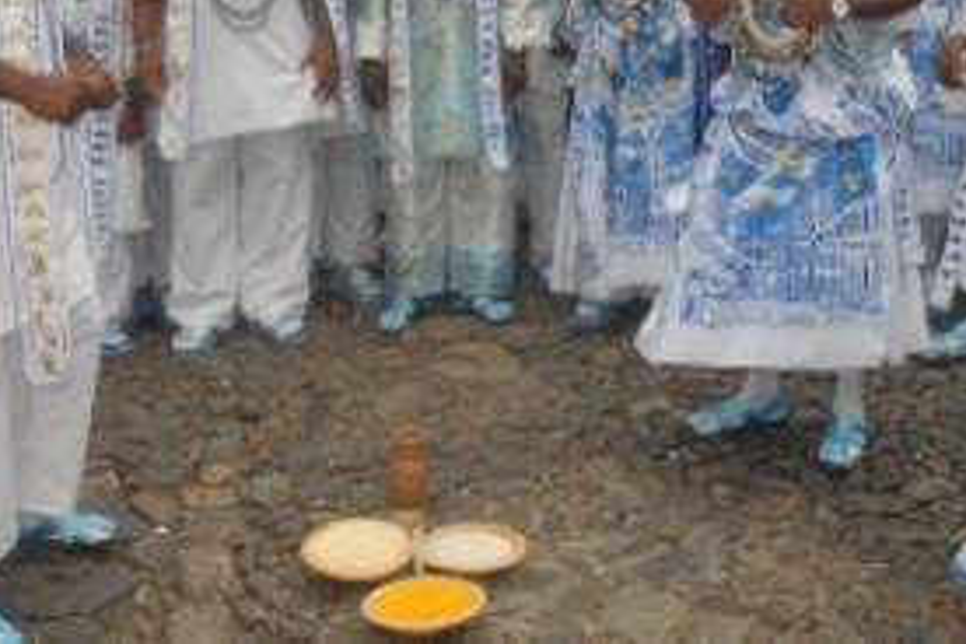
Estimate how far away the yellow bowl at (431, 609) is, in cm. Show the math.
Edge pixels: (361, 604), (487, 604)
Real span ~ 29.7 cm
Span in pixels = 487 - 361 = 126 px
Focal length ~ 1590 px
Distance from the camera = focal length * real span / span in pixels = 1590 * 29.7 / 126 = 374.8 cm
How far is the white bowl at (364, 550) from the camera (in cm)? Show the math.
Edge pixels: (299, 550), (415, 550)
Real span ~ 29.5 cm
Span in pixels = 415 - 299 = 116 px
Distance from the camera = focal length * real span / span in pixels = 1590 * 29.5 / 116 = 404.4 cm
